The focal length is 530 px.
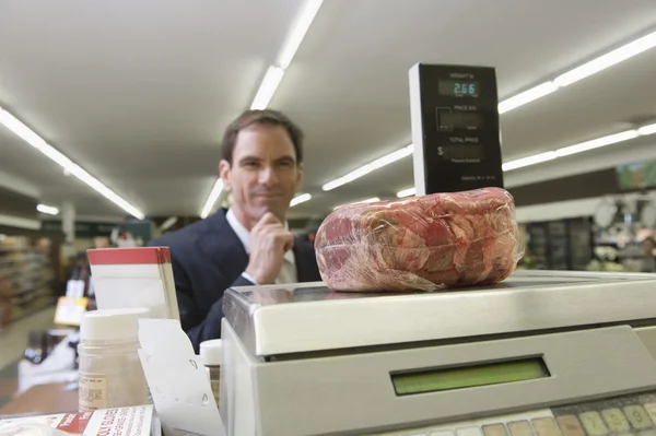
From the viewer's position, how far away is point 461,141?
863mm

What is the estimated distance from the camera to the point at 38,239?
10.2 m

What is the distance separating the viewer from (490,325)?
43 cm

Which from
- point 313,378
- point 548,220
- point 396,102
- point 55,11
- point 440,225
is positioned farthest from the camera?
point 548,220

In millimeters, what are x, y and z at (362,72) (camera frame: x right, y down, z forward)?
(290, -1225, 4426)

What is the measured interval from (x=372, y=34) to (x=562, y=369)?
3.56 metres

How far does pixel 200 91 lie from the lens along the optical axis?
15.7 ft

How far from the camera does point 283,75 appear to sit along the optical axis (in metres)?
4.43

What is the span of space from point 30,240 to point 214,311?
1019 centimetres

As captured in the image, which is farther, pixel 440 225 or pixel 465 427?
pixel 440 225

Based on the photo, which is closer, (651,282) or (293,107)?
(651,282)

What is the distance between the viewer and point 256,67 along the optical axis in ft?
13.9

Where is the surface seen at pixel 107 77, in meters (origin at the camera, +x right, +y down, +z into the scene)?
(-1.85, -1.18, 4.40)

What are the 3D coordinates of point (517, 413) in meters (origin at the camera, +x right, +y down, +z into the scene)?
(0.15, 0.15, 0.40)

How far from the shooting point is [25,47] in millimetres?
3787

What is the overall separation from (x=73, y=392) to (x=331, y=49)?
3214mm

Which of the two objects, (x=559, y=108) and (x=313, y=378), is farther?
(x=559, y=108)

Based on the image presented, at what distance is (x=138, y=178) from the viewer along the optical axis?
9.28 meters

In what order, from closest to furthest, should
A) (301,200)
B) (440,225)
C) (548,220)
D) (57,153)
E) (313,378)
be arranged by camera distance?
(313,378) < (440,225) < (57,153) < (548,220) < (301,200)

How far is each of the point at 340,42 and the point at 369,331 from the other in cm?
366

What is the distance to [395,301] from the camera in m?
0.42

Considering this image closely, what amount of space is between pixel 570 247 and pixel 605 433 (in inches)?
370

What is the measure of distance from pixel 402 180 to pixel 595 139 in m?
3.52
